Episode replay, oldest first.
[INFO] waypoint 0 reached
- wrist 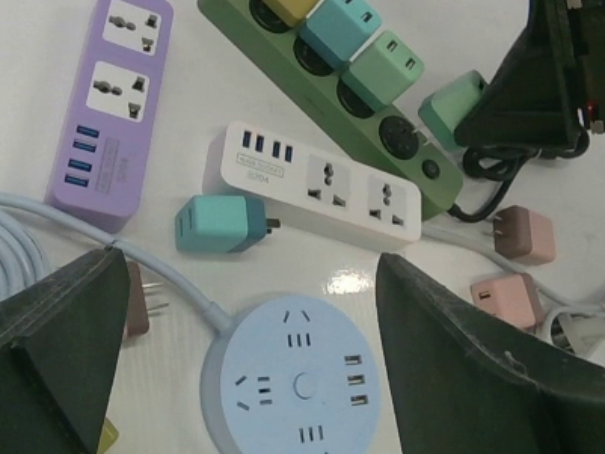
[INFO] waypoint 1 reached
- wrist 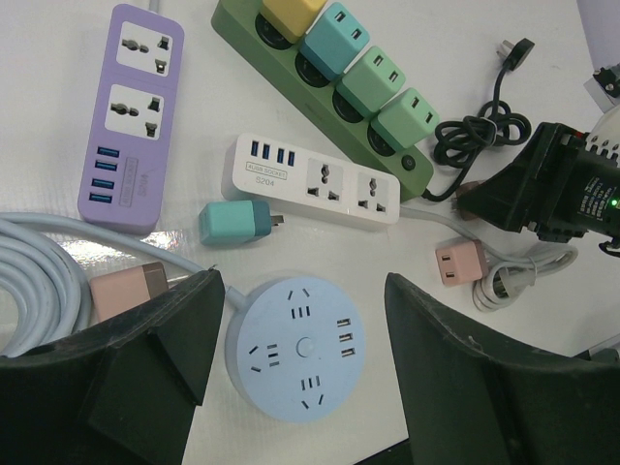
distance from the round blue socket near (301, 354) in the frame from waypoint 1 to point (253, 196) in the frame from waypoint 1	12.5 cm.
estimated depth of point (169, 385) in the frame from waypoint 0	33.8 cm.
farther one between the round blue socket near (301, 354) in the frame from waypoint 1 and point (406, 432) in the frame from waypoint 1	Point (406, 432) in the frame from waypoint 1.
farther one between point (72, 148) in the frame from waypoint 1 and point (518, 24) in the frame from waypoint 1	Point (518, 24) in the frame from waypoint 1.
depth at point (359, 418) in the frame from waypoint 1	33.0 cm.
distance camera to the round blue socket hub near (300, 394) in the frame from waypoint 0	34.6 cm.
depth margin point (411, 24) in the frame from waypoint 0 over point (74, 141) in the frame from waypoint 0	22.6 cm.
